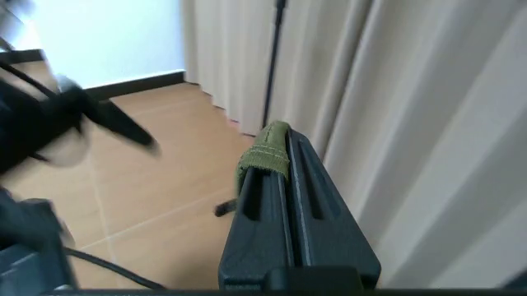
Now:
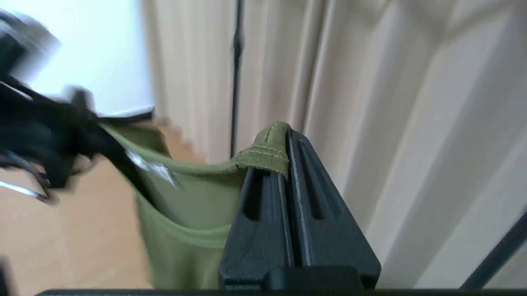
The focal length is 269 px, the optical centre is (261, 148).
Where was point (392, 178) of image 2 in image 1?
[437, 156]
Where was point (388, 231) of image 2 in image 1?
[423, 212]
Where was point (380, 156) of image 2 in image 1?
[427, 132]
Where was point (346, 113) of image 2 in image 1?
[393, 83]
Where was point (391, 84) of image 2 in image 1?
[453, 51]
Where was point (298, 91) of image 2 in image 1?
[341, 57]
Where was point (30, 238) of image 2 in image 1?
[71, 188]
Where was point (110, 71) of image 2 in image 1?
[145, 32]
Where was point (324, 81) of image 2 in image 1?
[373, 46]
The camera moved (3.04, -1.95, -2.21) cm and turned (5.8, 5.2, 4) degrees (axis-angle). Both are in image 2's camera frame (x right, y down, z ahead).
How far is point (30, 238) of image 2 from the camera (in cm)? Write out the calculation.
In image 1: (71, 188)
Lens distortion: small
With the camera's turn undone = (71, 188) rotated by (-5.8, -5.2, -4) degrees = (31, 236)
Disparity in y = 236 − 238 = -2 px, too small to triangulate
Depth by eye ≈ 109.3 cm
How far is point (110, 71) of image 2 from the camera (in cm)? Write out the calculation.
In image 1: (145, 32)
Lens distortion: small
With the camera's turn undone = (145, 32) rotated by (-5.8, -5.2, -4) degrees = (113, 68)
Disparity in x = 113 − 110 = 3 px, too small to triangulate
Depth by eye ≈ 170.8 cm
